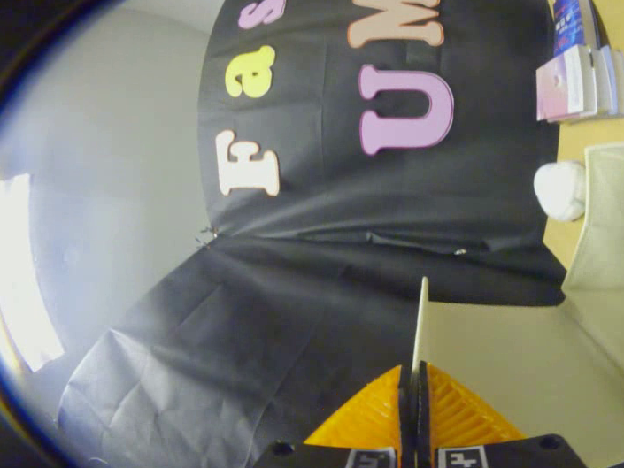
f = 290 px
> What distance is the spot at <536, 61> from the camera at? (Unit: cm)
54.9 centimetres.
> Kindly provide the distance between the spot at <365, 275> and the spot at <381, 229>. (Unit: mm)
220 millimetres.
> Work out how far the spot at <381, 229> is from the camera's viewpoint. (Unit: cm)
107.2 centimetres.
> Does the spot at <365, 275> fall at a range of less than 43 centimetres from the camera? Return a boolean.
False
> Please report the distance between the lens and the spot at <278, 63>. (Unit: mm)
928 millimetres.
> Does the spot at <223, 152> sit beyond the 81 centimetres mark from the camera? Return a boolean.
True
